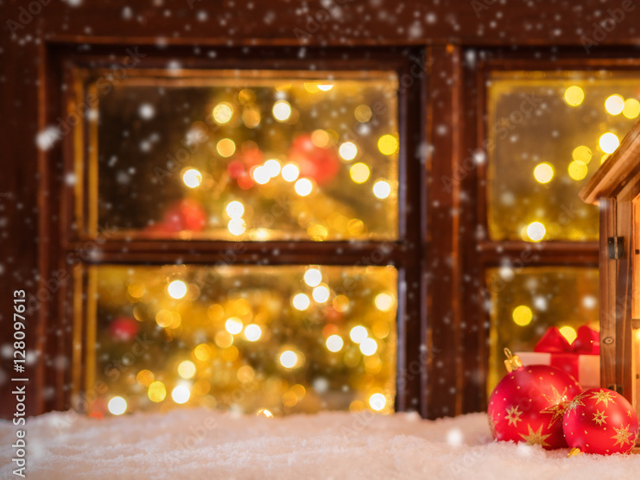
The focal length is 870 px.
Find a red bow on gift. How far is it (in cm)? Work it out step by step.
Pixel: (565, 346)
Endpoints: (537, 343), (598, 341)
Span in pixels = sqrt((598 - 537)^2 + (343 - 341)^2) = 61 px
Real span: about 5.6 cm
Distance = focal length * real span / span in pixels = 870 * 5.6 / 61 = 79.9 cm
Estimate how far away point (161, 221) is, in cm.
93.6
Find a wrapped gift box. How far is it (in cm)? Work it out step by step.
Pixel: (568, 355)
Endpoints: (517, 352), (598, 361)
Span in pixels = sqrt((598 - 517)^2 + (361 - 352)^2) = 81 px
Real span: about 7.4 cm
Distance = focal length * real span / span in pixels = 870 * 7.4 / 81 = 79.5 cm
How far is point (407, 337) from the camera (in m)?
0.906
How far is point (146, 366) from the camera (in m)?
0.927
